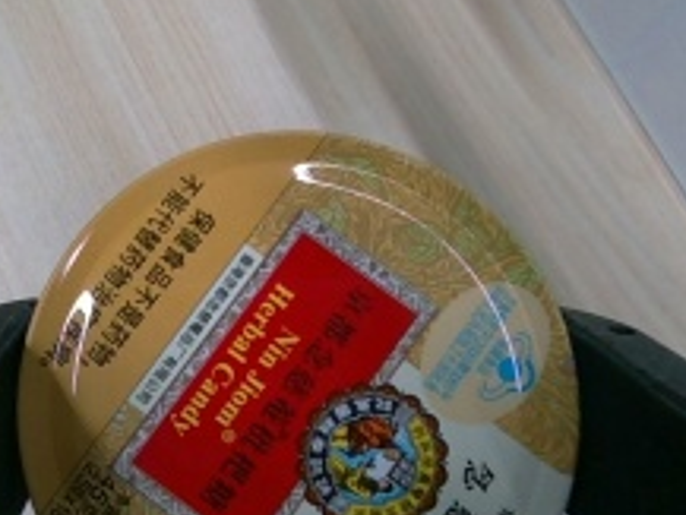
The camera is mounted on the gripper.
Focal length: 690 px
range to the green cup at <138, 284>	Green cup not found
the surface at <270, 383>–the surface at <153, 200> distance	2.4 centimetres
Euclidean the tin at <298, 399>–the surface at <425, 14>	11.7 centimetres
